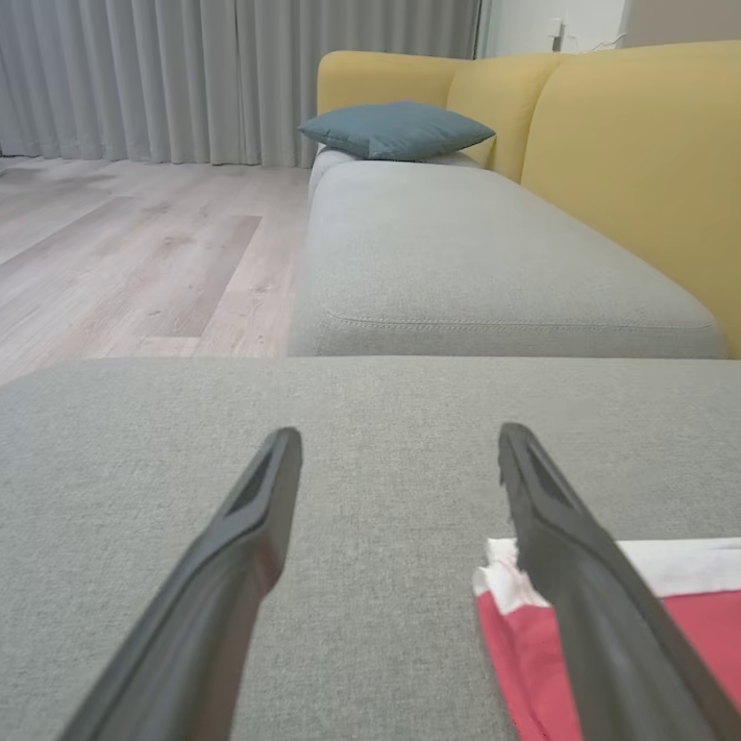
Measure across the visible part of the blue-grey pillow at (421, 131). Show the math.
True size ≈ 63.9 cm
Opposite edges: (301, 131), (493, 131)
Apparent size = 493 - 301 = 192 px
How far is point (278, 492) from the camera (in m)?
0.088
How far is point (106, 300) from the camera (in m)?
1.383
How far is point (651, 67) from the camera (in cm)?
92.9
